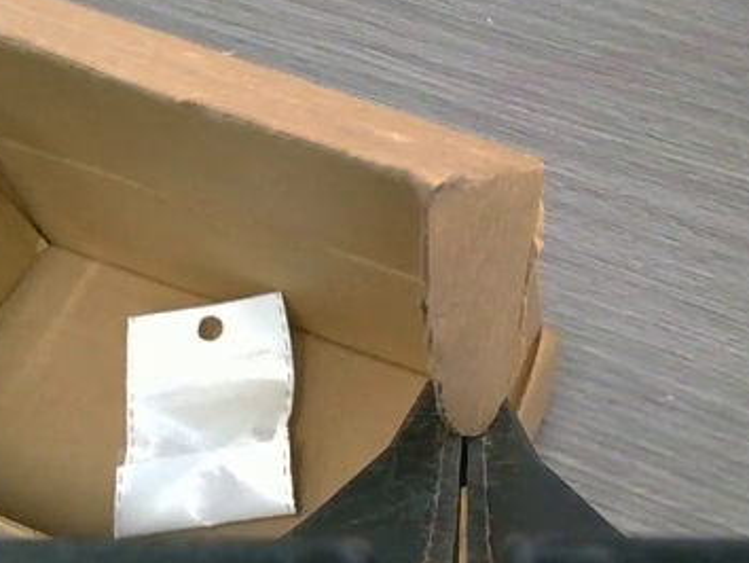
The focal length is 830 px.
(1) Compared with panning left, does panning the camera right carry less or more chance of the white paper tag at (210, 371) blocking the middle of the view?
Solution: Less
(2) To drag the white paper tag at (210, 371) away from the centre of the photo, which way should it be pulled, right or left?
Solution: Left
(3) Which vertical rule-of-thirds line is the cardboard at (45, 170) farther from: left or right?
Solution: Right
